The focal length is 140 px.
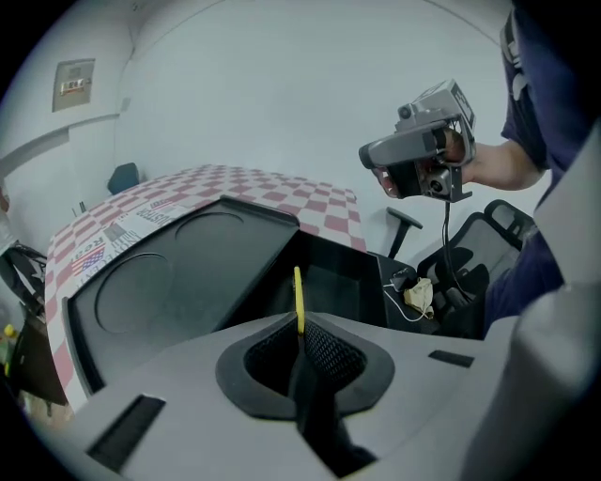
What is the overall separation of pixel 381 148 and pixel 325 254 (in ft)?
0.473

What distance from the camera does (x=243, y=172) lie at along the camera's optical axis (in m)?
0.698

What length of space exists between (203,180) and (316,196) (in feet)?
1.609

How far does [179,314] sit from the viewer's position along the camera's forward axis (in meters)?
0.074

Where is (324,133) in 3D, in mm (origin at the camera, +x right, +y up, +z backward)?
(119, 548, -617)

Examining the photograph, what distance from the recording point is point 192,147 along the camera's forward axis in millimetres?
783

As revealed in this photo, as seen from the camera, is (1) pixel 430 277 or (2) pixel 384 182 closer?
(2) pixel 384 182

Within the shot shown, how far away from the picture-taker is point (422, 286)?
51.2 centimetres

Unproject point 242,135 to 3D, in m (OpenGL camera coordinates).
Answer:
(-0.348, 0.631, -0.698)

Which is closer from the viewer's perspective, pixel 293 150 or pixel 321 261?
pixel 321 261

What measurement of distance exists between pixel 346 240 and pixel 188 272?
0.288 metres

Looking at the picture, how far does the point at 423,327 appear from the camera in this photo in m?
0.428

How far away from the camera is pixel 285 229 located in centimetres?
17.6

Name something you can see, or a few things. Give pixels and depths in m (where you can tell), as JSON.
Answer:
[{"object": "black box", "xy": [344, 281], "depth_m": 0.203}, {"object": "small yellow stick", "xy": [299, 299]}]

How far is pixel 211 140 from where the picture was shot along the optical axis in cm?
74.1

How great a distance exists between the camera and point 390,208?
0.675m

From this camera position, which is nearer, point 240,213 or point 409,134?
point 409,134

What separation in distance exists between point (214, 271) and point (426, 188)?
0.928 feet
